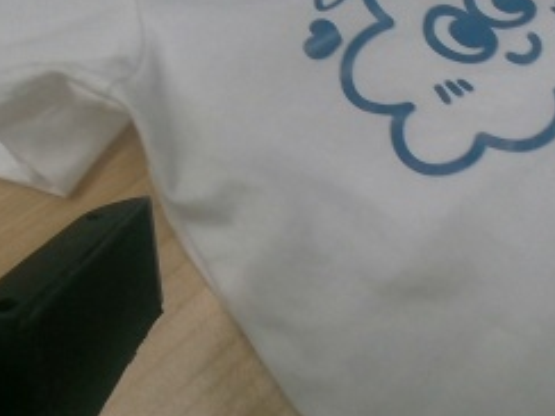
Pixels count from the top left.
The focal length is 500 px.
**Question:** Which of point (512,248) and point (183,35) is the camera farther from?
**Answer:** point (183,35)

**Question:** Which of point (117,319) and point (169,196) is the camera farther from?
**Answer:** point (169,196)

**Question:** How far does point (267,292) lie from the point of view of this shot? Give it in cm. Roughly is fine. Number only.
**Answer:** 13

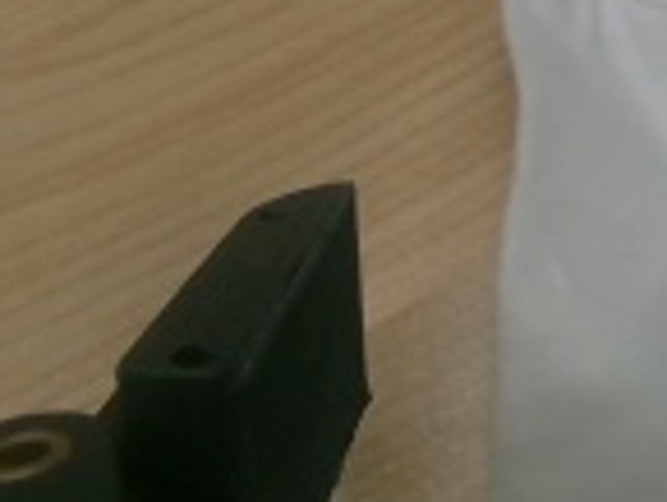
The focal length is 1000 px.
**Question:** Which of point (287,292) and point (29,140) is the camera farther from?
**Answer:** point (29,140)

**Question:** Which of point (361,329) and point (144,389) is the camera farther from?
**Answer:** point (361,329)

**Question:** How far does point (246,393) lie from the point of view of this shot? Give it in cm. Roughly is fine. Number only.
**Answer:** 7

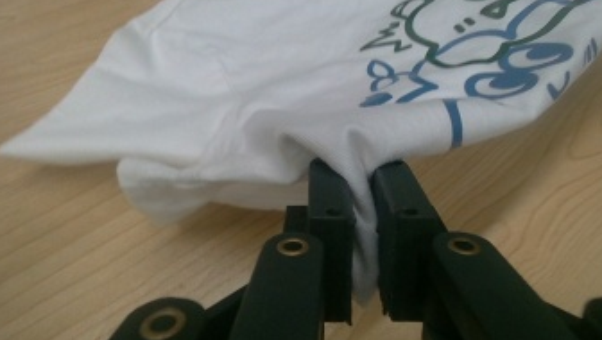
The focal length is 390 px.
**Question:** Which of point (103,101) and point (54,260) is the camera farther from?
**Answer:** point (103,101)

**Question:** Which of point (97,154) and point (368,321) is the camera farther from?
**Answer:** point (97,154)

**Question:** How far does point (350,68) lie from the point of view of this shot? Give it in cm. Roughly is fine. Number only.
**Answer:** 18

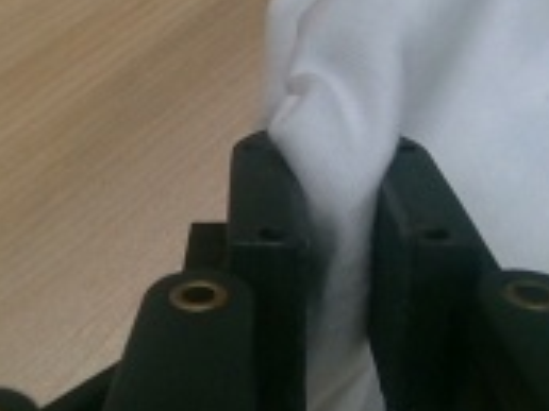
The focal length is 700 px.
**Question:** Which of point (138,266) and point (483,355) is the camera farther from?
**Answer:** point (138,266)

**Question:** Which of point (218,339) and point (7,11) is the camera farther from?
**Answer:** point (7,11)

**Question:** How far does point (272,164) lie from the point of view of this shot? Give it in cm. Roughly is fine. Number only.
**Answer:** 9

